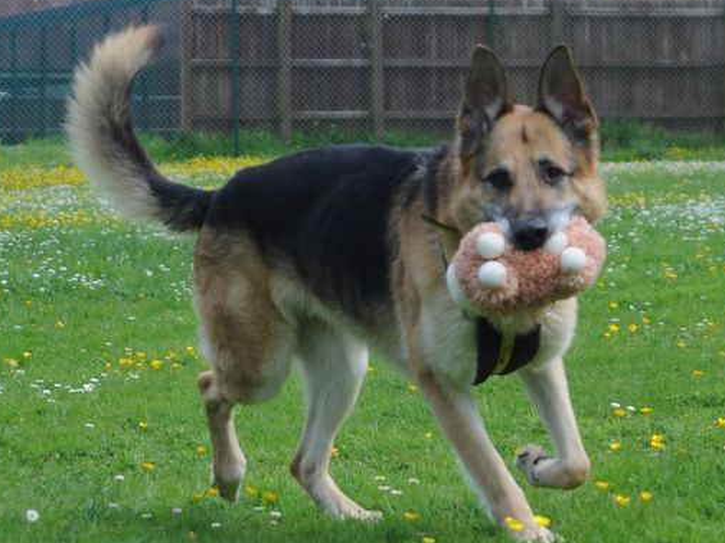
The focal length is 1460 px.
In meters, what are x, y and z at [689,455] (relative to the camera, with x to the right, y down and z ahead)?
(1.50, 0.84, 6.61)

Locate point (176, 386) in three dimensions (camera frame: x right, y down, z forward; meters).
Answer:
(-1.10, 0.68, 8.72)

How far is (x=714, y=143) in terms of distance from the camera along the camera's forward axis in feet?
90.1

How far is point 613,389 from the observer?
8343 mm

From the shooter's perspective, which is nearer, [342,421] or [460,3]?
[342,421]

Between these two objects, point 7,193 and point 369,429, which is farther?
point 7,193

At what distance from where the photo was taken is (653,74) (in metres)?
27.4

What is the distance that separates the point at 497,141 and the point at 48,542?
2188mm

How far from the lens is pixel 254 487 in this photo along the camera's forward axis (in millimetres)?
6716

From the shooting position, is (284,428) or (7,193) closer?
(284,428)

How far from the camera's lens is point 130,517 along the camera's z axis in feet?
19.0

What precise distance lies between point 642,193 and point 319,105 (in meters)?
9.04

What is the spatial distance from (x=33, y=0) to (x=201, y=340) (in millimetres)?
41292

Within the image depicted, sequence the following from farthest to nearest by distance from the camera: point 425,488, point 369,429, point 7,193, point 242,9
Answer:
1. point 242,9
2. point 7,193
3. point 369,429
4. point 425,488

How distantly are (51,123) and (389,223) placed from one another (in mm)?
25248

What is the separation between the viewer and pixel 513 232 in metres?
5.28

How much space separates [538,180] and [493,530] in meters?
1.34

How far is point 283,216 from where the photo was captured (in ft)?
20.9

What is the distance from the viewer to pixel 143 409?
809 centimetres

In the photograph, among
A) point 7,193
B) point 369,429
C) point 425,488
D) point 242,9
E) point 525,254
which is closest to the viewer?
point 525,254

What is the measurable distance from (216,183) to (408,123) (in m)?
7.20

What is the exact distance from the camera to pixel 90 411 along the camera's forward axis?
8037 millimetres

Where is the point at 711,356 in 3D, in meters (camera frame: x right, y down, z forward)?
(2.17, 0.53, 9.00)
